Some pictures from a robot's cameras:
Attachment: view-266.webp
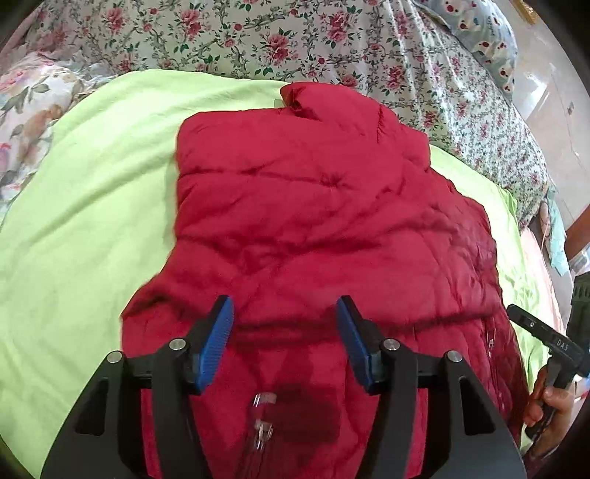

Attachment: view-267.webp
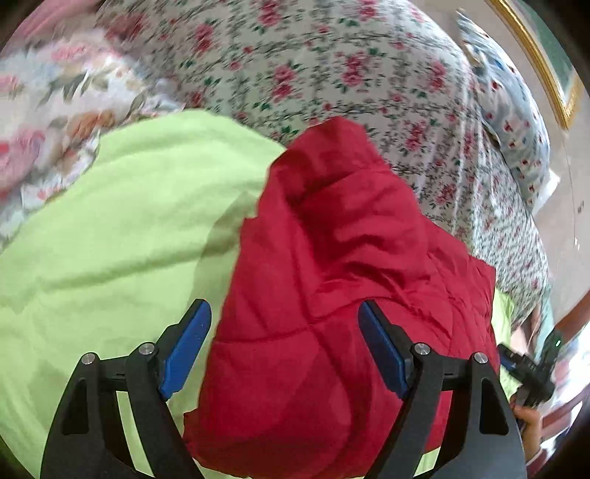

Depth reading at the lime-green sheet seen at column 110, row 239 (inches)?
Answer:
Estimated at 6.3 inches.
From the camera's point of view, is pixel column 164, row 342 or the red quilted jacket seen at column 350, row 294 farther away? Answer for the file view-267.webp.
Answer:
The red quilted jacket seen at column 350, row 294 is deeper.
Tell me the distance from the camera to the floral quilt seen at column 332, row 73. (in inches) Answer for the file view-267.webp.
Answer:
It's about 9.8 inches away.
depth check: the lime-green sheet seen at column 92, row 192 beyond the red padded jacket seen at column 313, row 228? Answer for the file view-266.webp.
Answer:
Yes.
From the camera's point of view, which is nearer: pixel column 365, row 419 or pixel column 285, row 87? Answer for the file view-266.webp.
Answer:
Pixel column 365, row 419 sits closer.
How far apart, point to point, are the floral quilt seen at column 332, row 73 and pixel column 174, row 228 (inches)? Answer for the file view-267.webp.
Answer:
11.2 inches or so.
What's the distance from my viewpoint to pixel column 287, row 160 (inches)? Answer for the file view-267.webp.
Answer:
Close to 6.7 inches.
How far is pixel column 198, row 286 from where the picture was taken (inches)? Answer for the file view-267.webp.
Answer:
7.4 inches, roughly.
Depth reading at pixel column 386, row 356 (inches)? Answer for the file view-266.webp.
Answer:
Looks like 2.6 inches.
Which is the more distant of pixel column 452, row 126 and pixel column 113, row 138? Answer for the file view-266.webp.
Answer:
Farther: pixel column 452, row 126
